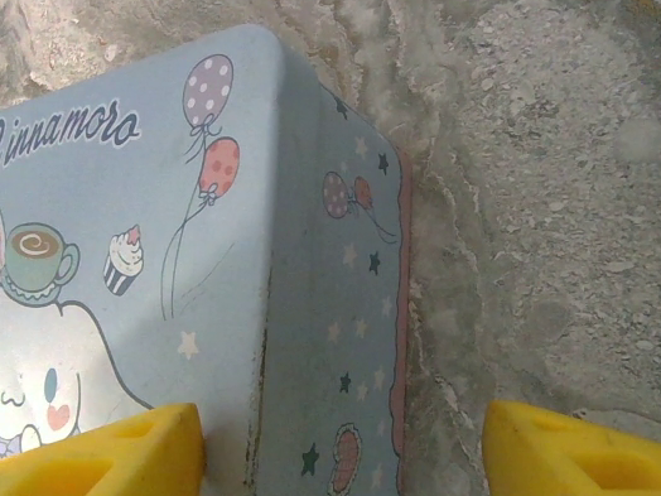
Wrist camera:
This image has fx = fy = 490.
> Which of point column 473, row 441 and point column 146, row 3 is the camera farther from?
point column 146, row 3
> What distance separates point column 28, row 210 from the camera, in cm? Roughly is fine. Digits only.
14
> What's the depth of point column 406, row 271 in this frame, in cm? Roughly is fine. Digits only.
15
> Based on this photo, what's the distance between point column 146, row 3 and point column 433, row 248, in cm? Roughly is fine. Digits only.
22
